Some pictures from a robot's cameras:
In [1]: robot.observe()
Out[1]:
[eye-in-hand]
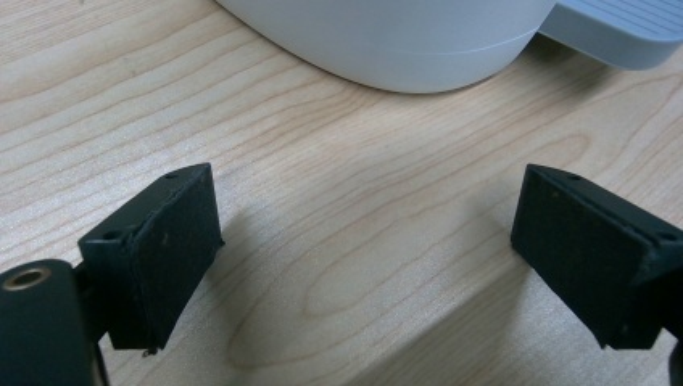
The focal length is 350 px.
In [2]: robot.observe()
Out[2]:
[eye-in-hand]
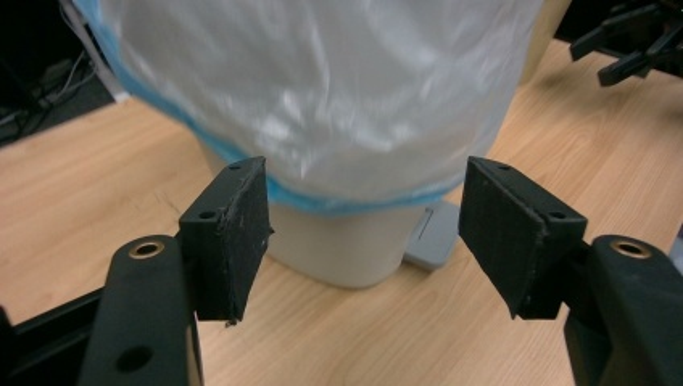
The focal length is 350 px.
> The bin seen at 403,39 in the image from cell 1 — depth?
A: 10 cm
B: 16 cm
A
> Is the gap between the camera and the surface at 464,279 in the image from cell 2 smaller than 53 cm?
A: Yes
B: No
A
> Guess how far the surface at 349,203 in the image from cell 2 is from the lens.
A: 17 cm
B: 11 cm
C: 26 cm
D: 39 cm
A
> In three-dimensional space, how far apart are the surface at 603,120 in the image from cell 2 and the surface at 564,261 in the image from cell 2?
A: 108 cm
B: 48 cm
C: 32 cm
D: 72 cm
B
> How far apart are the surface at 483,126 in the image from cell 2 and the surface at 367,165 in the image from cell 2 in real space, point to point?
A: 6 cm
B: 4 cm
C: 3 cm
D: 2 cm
A
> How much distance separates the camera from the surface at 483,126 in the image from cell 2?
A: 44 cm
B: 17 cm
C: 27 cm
B
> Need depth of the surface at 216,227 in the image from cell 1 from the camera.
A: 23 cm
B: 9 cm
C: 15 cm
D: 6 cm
B
